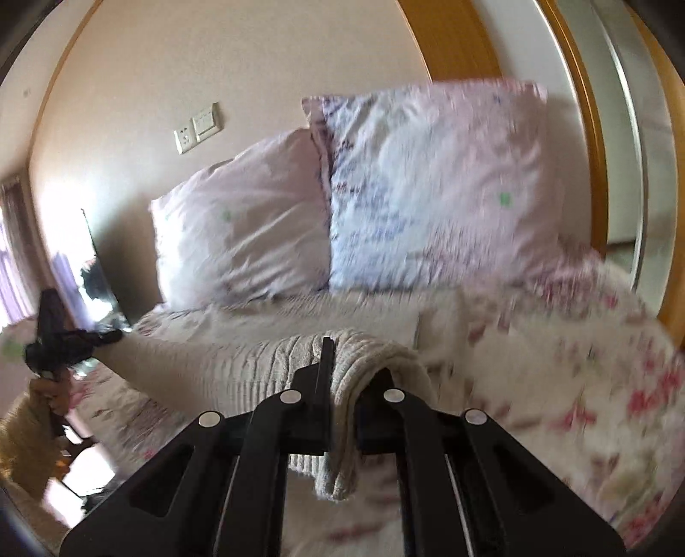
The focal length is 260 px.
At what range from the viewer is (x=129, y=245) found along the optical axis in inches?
31.80

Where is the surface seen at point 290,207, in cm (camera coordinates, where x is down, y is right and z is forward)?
(-13.5, -9.6, 48.1)

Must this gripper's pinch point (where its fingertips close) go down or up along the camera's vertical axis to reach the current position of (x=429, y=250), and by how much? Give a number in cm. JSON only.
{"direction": "up", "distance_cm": 7.8}

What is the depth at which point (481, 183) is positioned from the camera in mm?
335

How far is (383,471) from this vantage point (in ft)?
0.54

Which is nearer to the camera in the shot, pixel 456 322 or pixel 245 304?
pixel 456 322

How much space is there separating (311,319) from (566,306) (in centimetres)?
39.1

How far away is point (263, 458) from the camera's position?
52 millimetres

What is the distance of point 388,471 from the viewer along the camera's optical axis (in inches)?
6.44

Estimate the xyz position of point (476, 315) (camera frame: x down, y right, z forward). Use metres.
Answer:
(0.050, 0.182, 0.322)

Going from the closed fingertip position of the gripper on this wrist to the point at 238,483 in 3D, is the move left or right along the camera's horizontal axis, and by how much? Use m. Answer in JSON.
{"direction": "left", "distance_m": 0.024}

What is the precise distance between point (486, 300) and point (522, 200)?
16.3cm

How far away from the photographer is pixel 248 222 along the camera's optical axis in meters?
0.48

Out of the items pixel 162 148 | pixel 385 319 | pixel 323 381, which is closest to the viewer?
pixel 323 381

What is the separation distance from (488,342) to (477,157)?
27.1 centimetres

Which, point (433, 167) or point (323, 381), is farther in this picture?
point (433, 167)

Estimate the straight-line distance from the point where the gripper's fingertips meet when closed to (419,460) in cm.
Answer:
8.1

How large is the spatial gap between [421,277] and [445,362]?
167 millimetres

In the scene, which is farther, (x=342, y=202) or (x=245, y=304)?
(x=245, y=304)

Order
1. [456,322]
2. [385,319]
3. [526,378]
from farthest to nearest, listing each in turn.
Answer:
[385,319] > [456,322] > [526,378]

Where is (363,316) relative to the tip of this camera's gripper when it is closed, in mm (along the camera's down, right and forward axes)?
(19, 31, 260)

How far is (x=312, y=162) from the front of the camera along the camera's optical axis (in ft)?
1.53

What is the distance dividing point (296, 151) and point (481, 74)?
0.42 m

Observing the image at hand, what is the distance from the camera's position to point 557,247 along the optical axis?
12.97 inches

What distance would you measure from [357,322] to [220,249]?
318 millimetres

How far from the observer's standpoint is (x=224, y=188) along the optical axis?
1.566ft

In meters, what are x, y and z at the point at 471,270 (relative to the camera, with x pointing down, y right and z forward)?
(-0.013, 0.192, 0.358)
